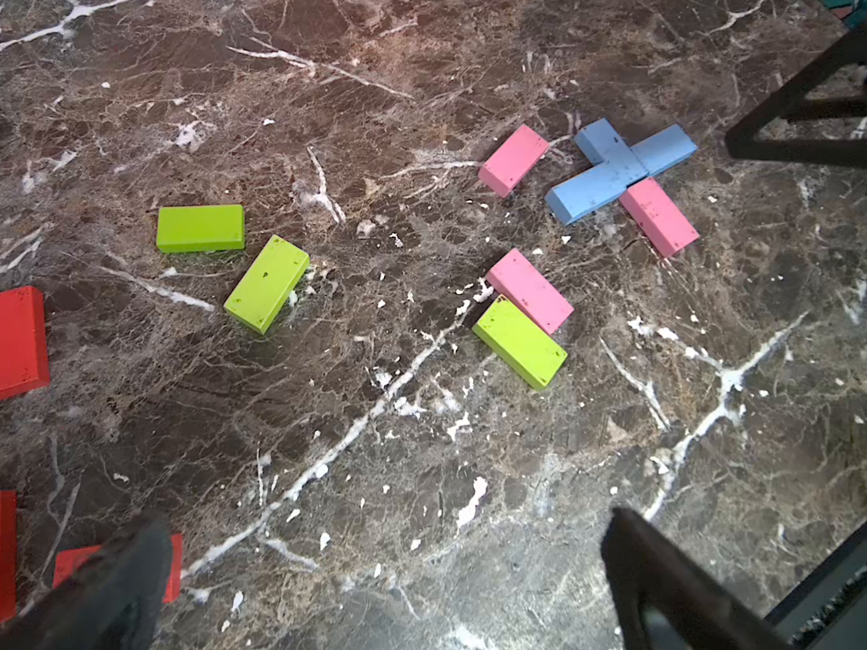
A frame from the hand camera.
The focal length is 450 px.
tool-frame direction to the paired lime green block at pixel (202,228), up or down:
down
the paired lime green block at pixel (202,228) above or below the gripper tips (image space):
above
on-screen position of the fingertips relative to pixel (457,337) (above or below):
below
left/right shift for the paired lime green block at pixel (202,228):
left 0.129 m
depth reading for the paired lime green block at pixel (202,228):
0.319 m
